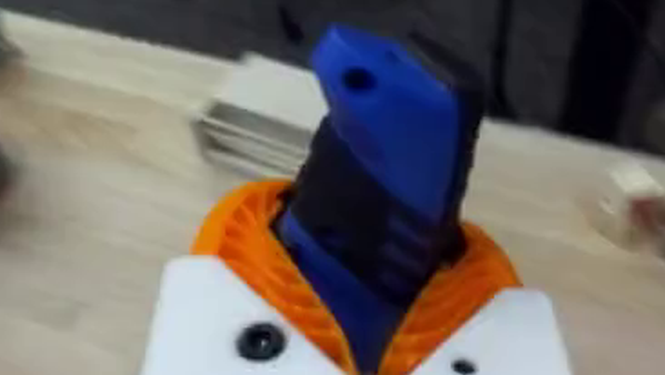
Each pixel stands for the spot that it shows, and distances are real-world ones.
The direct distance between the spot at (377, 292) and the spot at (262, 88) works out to 49.9 centimeters.
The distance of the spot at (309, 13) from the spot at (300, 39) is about 15.4 centimeters.
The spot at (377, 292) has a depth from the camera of 17.9 centimeters.
